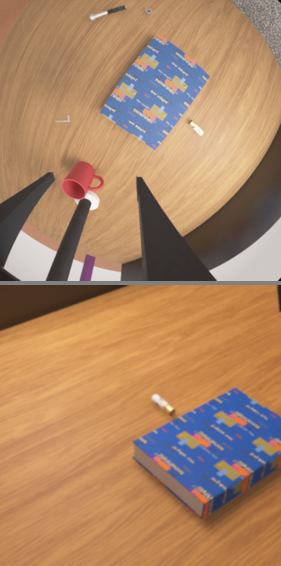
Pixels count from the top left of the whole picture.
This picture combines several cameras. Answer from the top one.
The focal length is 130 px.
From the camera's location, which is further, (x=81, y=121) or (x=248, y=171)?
(x=248, y=171)

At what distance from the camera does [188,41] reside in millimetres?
242

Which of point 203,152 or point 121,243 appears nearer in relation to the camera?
point 203,152

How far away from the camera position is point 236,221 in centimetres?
34.2

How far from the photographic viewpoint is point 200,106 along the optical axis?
303mm

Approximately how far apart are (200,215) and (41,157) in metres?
0.673

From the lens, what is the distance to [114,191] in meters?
0.381

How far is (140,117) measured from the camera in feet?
0.893

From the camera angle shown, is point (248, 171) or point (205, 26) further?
point (248, 171)

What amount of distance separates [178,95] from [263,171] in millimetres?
507

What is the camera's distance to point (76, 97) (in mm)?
279

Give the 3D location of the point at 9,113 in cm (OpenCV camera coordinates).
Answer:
(-45.7, -9.8, 26.7)

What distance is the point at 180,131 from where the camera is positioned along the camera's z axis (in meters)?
0.324

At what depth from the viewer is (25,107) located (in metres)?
0.270

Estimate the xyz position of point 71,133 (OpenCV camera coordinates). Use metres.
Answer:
(-0.188, -0.020, 0.309)

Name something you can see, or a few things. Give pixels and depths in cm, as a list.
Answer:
- mug (83, 178): 28.0 cm
- book (155, 92): 25.5 cm
- nut (148, 10): 20.5 cm
- hex key (63, 121): 29.2 cm
- bolt (106, 13): 19.1 cm
- battery (195, 127): 30.6 cm

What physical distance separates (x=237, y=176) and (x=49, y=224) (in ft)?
3.133

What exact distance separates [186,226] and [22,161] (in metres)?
0.768
